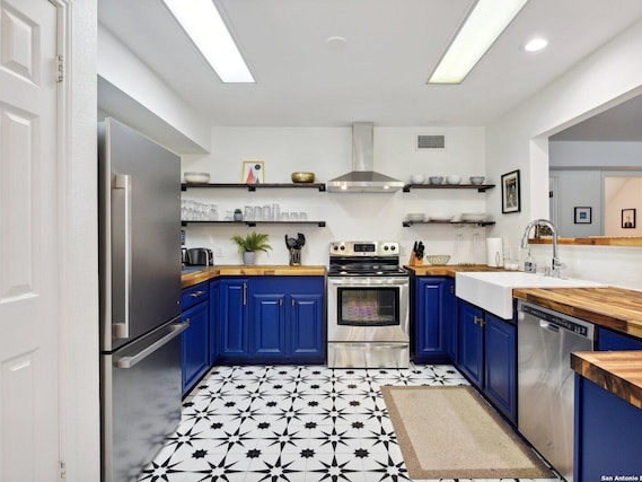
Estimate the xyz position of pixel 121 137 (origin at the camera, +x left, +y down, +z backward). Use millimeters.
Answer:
(890, -464, -1513)

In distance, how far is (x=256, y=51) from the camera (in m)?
2.19

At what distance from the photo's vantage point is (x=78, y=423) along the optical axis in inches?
53.2

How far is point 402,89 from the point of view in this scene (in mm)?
2724

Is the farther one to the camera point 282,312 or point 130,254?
point 282,312

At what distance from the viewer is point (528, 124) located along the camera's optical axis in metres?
2.82

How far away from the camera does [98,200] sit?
147cm

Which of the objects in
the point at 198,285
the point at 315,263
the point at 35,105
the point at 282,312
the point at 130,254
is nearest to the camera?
the point at 35,105

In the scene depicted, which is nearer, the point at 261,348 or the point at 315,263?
the point at 261,348

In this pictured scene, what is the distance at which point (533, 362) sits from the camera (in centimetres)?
174

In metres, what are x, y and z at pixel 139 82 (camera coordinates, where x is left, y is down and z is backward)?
(1.25, -1.09, -2.33)

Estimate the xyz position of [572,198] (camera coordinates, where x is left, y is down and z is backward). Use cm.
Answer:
(-337, -57, -421)

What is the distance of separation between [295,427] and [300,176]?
7.72 ft

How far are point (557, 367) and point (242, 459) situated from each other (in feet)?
5.65

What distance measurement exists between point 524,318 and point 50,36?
255 centimetres

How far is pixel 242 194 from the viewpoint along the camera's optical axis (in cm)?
379

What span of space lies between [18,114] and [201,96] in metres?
2.00

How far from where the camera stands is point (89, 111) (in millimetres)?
1417

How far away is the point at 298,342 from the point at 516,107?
120 inches

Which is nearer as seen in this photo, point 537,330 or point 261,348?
point 537,330

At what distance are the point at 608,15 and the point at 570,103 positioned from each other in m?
0.68

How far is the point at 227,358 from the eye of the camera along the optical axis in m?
3.18

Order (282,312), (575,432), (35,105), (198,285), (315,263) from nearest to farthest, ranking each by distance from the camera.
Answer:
(575,432) < (35,105) < (198,285) < (282,312) < (315,263)
